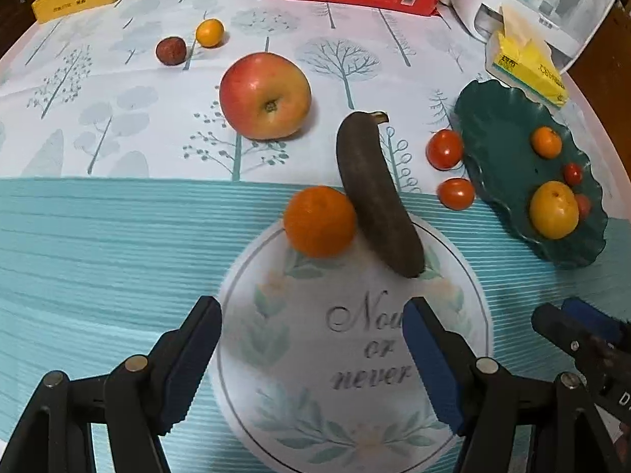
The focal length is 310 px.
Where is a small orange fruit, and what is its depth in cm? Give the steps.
Pixel: (319, 218)
Endpoints: (283, 222), (356, 222)
Apparent size = 356 − 283 = 73 px
Physical size ≈ 4.5 cm
Distance = focal length × physical size / apparent size = 310 × 4.5 / 73 = 19.1 cm
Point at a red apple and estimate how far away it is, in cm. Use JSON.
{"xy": [263, 89], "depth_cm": 20.1}
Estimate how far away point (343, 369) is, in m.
0.18
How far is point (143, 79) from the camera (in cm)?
26.3
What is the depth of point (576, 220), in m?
0.21
